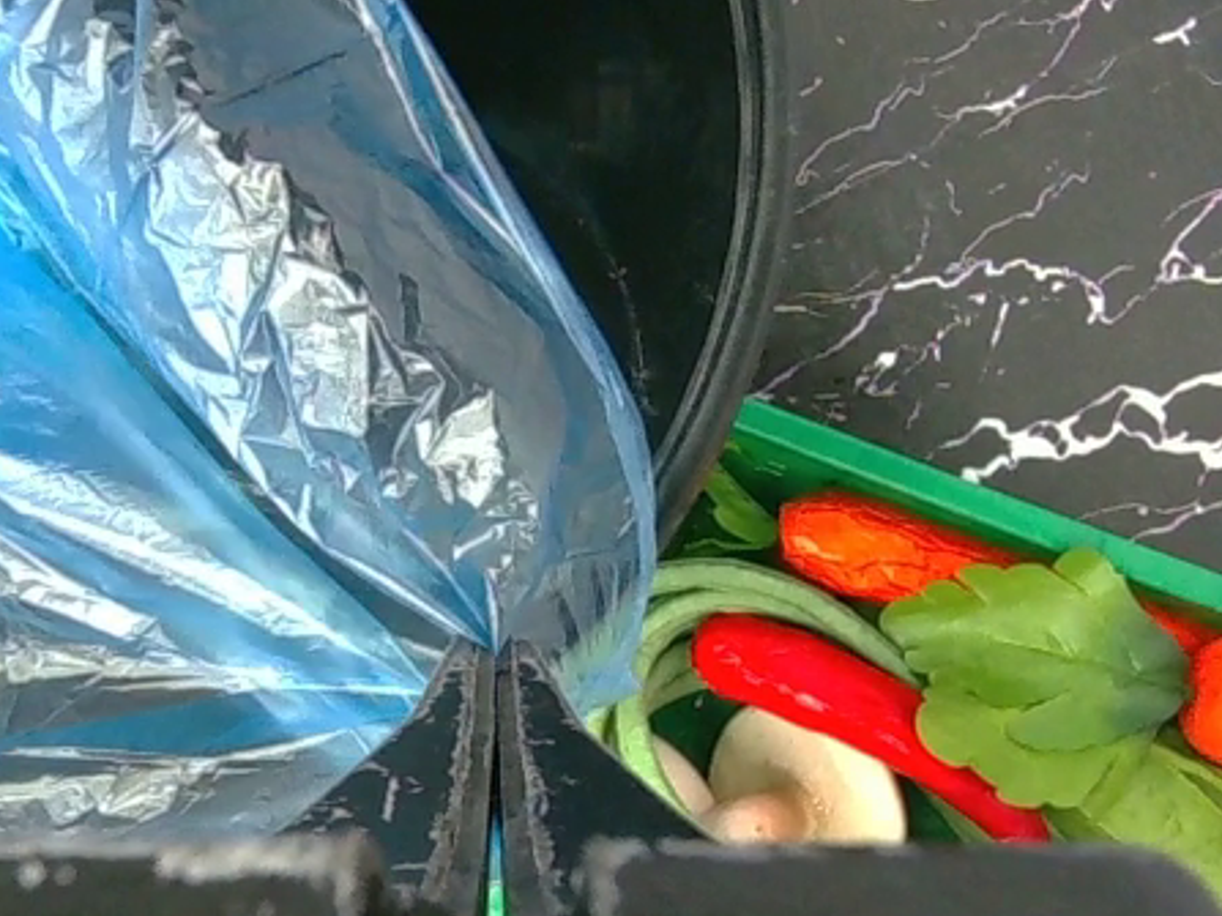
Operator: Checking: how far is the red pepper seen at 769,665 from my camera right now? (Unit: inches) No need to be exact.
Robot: That's 14 in.
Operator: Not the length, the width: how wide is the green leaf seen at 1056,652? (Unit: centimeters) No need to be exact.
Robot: Just about 6 cm.
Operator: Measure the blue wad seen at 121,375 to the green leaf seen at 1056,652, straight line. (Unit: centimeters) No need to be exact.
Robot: roughly 31 cm
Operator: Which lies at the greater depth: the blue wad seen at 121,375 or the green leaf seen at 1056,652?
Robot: I'd go with the green leaf.
